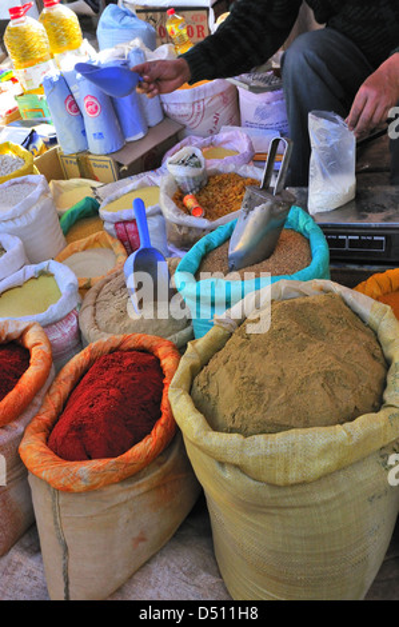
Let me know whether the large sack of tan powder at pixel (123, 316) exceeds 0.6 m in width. No
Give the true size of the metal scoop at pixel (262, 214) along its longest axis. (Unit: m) 0.29 m
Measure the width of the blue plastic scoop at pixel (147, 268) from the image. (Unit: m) 0.10 m
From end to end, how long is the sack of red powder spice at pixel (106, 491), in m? 0.52 m
